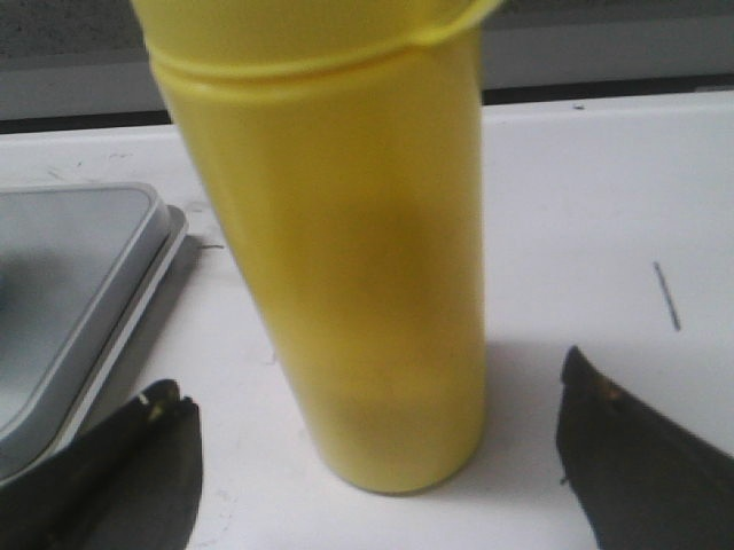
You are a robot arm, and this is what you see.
the point at column 325, row 205 further than 10in from cam
no
Tell me the distance between the camera and the bottle seen at column 345, row 253. Answer in inches. Digits only.
4.4
Which is closer: the point at column 38, row 151, the point at column 677, row 336?
point at column 677, row 336
Estimate how far from the lens the point at column 249, row 367 is. Answer in inches. Digits only.
8.9
Where along the depth axis is the point at column 692, row 342, counting from the camera (inches)? Digits only.
8.2
